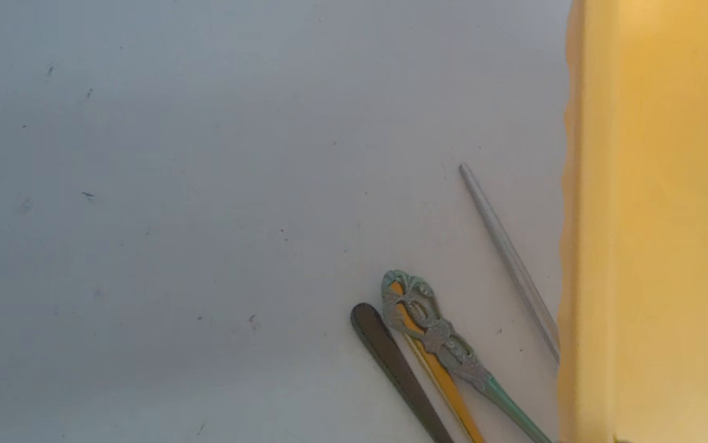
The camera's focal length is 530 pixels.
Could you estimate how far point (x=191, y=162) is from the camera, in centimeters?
29.0
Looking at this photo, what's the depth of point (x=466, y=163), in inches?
11.9
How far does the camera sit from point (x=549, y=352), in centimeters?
27.2
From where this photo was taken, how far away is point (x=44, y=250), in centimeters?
27.2
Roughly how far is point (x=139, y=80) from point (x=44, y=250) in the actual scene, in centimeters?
8.0
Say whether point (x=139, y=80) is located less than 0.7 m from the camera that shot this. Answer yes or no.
Yes.
